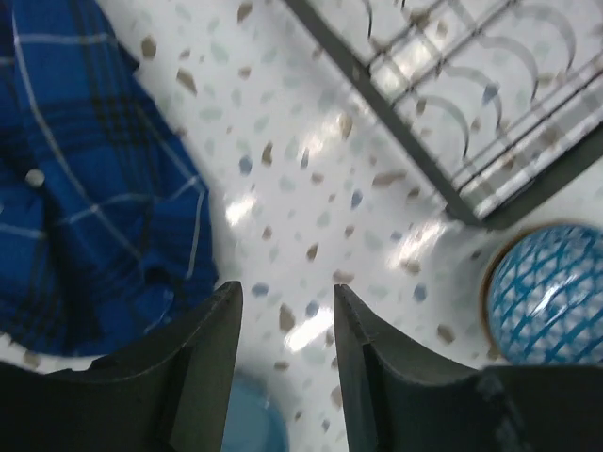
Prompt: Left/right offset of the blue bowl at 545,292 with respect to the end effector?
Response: Right: 0.161 metres.

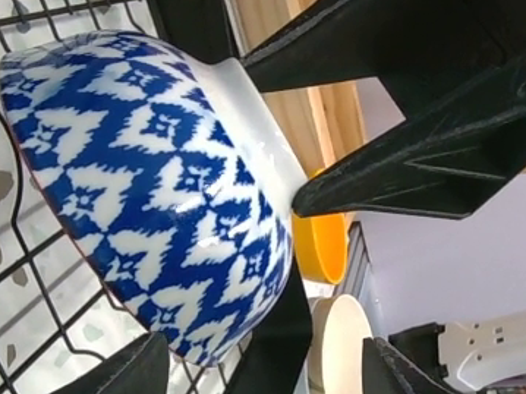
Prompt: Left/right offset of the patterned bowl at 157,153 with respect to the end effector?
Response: Left: 0.024 metres.

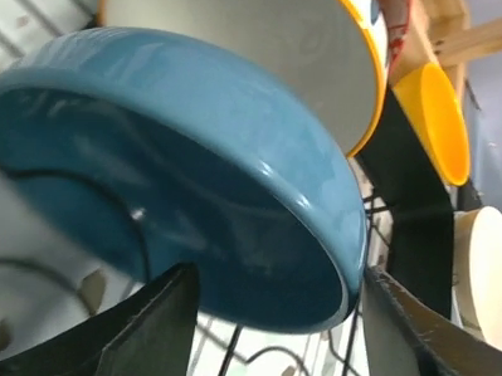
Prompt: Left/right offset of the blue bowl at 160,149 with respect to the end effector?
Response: Left: 0.044 metres.

